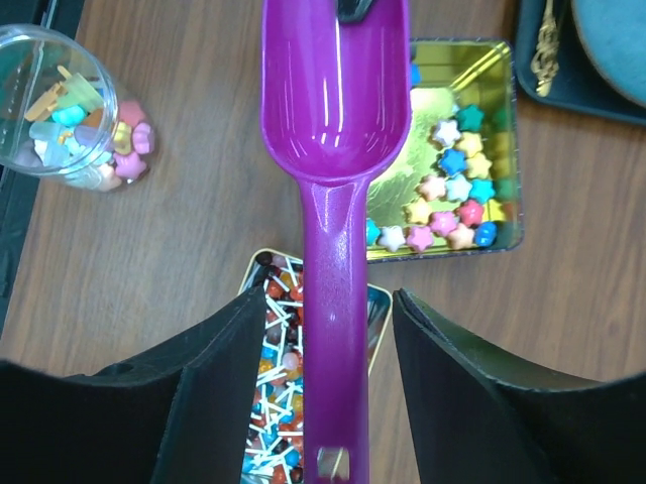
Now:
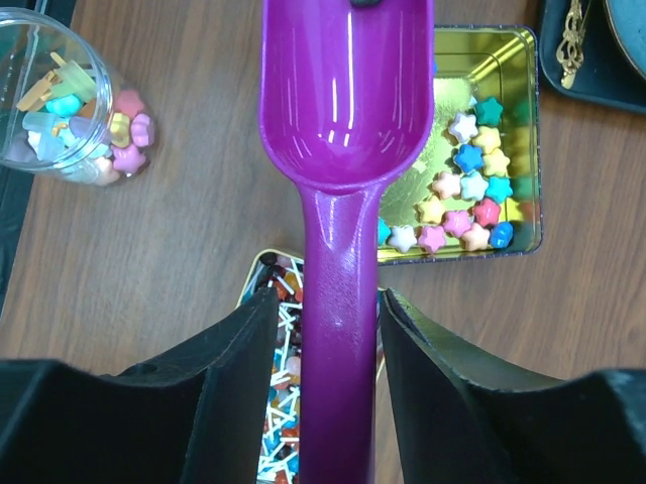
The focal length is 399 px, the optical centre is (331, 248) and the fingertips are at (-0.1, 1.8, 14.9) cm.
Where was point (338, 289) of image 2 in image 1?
[332, 280]
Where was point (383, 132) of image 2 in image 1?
[368, 134]
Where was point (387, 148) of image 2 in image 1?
[372, 147]
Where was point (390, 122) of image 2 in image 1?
[374, 125]
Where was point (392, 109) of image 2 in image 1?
[376, 114]
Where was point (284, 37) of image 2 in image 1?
[280, 49]
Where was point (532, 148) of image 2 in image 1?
[511, 151]
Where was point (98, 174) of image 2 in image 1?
[101, 180]
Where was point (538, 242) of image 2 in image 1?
[519, 239]
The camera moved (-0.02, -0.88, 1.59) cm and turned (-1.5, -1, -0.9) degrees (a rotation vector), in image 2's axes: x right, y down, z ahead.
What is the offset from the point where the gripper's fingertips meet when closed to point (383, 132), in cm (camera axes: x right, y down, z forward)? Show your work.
Match in image 1: (368, 134)
Lens distortion: small
With the camera's turn undone = (368, 134) rotated by (1.5, 1, 0.9) degrees = (377, 123)
Shift in y = 123 − 132 = -9 px, too small to triangulate
Depth ≈ 14.8 cm
Right of the camera = (x − centre x) × depth / focal length = (383 − 331) × 14.8 / 399 = 1.9 cm
Down from the camera = (y − centre y) × depth / focal length = (132 − 248) × 14.8 / 399 = -4.3 cm
Offset = (right, down, depth) − fingertips = (1.9, -4.3, 14.8) − (-0.1, 1.8, 14.9) = (2.0, -6.1, -0.1) cm
Between the fingers? no
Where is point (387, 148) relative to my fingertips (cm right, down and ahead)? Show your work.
Match in image 1: (372, 147)
Lens distortion: small
With the camera's turn undone = (372, 147) rotated by (1.5, 1, 0.9) degrees = (381, 136)
Shift in y = 136 − 148 = -12 px
Pixels from centre = 136 − 248 = -112 px
Depth = (focal length × move down − pixels from centre × move ahead) / shift = (399 × (-0.88) − (-112) × 1.59) / (-12) = (-351.12 − (-178.08)) / (-12) = -173.04 / (-12) = 14.4 cm
Right of the camera = (x − centre x) × depth / focal length = (387 − 331) × 14.4 / 399 = 2.0 cm
Down from the camera = (y − centre y) × depth / focal length = (148 − 248) × 14.4 / 399 = -3.6 cm
Offset = (right, down, depth) − fingertips = (2.0, -3.6, 14.4) − (-0.1, 1.8, 14.9) = (2.1, -5.4, -0.5) cm
Between the fingers? no
